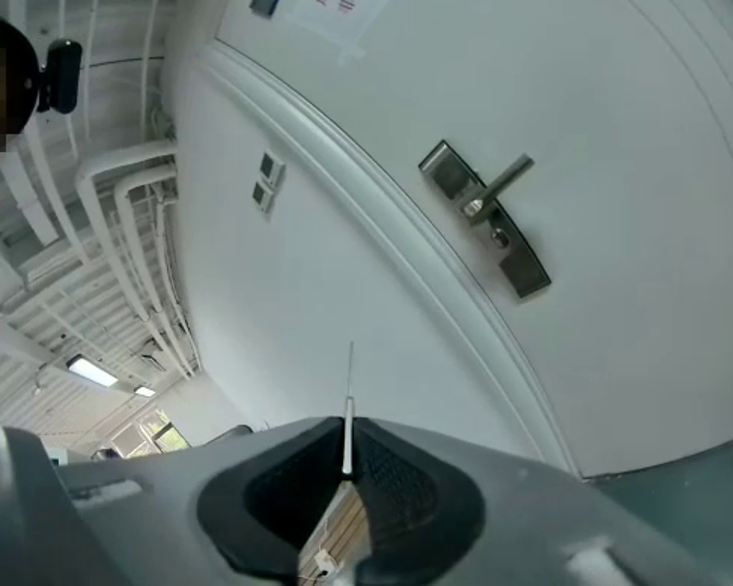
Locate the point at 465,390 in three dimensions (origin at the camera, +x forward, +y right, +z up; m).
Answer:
(0.610, 0.294, -0.283)

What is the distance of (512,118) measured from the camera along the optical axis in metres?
0.29

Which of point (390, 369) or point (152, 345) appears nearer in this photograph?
point (390, 369)

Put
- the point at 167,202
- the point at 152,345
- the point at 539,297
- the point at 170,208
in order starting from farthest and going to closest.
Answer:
the point at 152,345, the point at 170,208, the point at 167,202, the point at 539,297

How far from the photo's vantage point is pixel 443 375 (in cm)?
63.3

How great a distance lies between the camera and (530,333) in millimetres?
445

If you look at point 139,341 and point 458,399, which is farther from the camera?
point 139,341

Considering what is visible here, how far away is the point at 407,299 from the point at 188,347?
408.5 centimetres

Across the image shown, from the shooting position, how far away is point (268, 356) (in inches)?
54.01

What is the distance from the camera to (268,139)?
0.55 meters

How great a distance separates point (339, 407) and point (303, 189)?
107.0 cm

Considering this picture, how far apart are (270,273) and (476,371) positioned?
2.650 ft

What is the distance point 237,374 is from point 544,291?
283.4cm

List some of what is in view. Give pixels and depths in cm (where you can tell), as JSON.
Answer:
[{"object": "key", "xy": [348, 407]}, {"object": "lock plate", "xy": [491, 217], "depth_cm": 38.4}]

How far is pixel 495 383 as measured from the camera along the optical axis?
1.718 ft

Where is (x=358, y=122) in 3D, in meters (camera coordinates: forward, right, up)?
(0.427, -0.011, 0.366)

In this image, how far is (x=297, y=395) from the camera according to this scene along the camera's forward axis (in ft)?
4.70

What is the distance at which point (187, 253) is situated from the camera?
4.577 ft
